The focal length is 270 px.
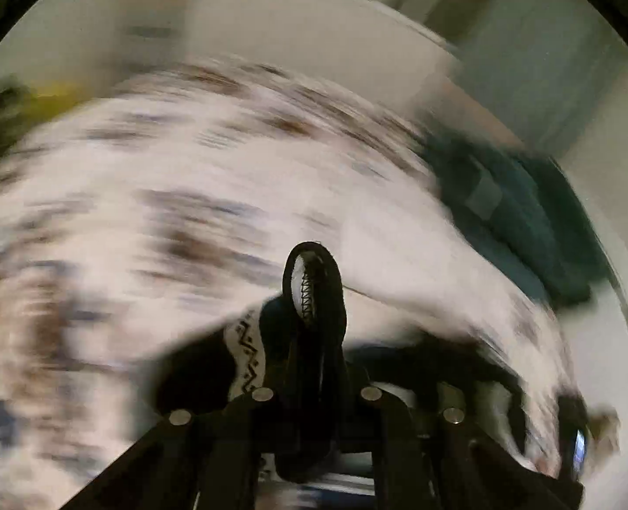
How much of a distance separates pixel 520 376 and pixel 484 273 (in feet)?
0.942

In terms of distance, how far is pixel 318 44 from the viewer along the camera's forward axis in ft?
3.203

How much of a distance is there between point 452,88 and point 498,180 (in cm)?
62.7

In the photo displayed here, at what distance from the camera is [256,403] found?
0.242 ft

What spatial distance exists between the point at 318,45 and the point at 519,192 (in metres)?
1.028

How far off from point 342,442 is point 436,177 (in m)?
0.864

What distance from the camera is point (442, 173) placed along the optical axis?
30.10 inches

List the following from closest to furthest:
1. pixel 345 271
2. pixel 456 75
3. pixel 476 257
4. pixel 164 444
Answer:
pixel 164 444 → pixel 345 271 → pixel 476 257 → pixel 456 75

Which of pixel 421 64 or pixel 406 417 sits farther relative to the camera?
pixel 421 64

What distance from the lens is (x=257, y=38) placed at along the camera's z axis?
0.979 meters

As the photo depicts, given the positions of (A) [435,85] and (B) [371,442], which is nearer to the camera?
(B) [371,442]

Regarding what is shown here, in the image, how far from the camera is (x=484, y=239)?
65.3 centimetres

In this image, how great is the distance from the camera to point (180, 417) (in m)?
0.065

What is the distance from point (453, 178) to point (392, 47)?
0.735m

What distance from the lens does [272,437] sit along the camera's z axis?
0.066m

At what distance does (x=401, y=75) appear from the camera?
100.6cm

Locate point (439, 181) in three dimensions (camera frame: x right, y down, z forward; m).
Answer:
(0.385, -0.229, 0.758)

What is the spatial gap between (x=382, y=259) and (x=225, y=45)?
4.345 feet

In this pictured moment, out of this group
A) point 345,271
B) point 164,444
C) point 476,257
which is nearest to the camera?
point 164,444

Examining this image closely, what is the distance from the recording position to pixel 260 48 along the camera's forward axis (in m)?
1.015

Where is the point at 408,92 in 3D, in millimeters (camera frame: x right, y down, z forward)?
(441, -762, 1059)

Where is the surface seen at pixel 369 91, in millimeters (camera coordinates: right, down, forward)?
(262, -770, 1095)

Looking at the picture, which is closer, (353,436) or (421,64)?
(353,436)
